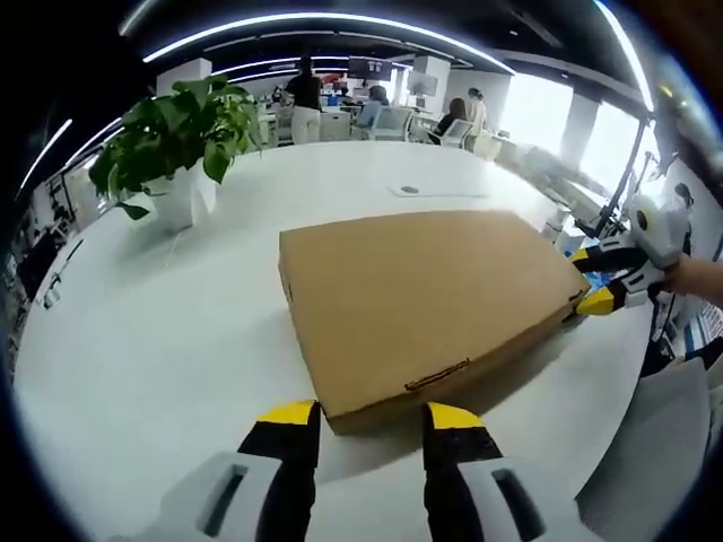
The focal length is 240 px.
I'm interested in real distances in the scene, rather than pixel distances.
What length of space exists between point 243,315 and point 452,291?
0.216 metres

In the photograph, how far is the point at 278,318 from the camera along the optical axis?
240mm

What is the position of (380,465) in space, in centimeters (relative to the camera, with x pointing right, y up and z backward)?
(0.6, -13.4, -15.2)

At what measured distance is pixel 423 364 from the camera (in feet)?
0.387

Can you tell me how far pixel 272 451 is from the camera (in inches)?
2.48

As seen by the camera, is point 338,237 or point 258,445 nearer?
point 258,445

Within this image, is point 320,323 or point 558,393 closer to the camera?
point 320,323

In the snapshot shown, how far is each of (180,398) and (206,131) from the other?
15.68 inches

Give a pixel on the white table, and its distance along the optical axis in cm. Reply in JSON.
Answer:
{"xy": [170, 339], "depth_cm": 20.0}

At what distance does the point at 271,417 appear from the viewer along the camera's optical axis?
86 mm

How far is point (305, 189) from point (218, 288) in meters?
0.308

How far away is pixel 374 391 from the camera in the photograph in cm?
10.7

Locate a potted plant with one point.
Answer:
[175, 136]

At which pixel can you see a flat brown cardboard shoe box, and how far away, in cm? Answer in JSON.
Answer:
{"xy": [425, 299], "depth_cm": 14.8}

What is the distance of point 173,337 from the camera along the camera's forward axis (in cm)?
20.3

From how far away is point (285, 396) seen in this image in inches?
7.27

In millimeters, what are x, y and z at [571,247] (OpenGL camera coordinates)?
(414, 99, -363)

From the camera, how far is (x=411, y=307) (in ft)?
0.467

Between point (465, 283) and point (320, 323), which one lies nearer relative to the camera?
point (320, 323)

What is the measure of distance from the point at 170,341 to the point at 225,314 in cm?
8.3
